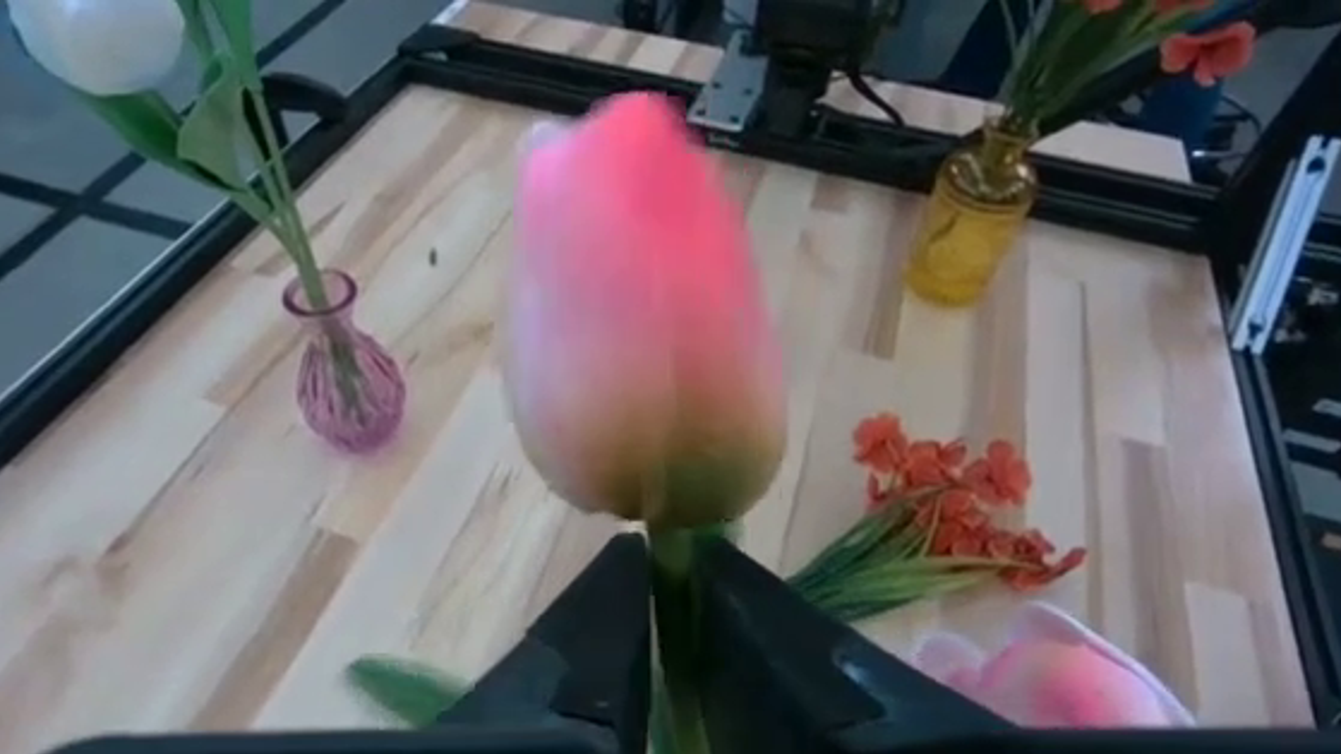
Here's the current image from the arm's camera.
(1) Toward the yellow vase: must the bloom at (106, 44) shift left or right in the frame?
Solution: right
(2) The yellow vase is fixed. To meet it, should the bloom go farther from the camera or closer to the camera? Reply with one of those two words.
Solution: farther
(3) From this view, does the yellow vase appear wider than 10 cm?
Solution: no
